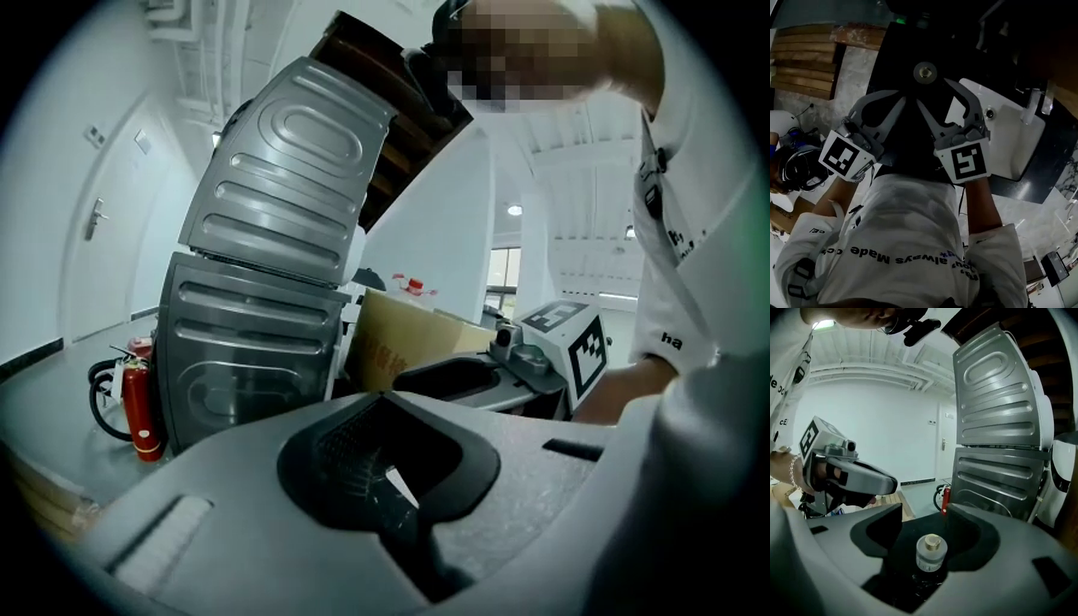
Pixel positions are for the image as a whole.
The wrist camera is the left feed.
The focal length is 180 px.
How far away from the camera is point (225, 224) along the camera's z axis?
0.342 metres

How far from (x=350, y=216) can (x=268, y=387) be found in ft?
1.914

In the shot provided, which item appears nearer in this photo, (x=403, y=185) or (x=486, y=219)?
(x=486, y=219)

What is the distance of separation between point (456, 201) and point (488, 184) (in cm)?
27.6

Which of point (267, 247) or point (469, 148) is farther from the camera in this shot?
point (469, 148)

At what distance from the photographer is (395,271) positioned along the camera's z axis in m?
1.666

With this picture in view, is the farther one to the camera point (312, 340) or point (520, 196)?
point (520, 196)

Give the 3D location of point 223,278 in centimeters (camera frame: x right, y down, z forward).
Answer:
(-40.4, -6.8, 35.9)

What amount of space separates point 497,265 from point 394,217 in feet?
15.334

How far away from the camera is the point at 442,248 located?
1295 millimetres

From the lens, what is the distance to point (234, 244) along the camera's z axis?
366mm

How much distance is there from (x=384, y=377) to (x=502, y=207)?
13.109ft

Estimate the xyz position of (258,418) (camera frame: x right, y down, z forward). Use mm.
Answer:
(-388, 341, 431)

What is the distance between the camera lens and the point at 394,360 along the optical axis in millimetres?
669

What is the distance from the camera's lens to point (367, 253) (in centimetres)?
214.2

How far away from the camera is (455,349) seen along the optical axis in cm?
51.0

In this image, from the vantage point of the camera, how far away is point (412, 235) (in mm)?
1568
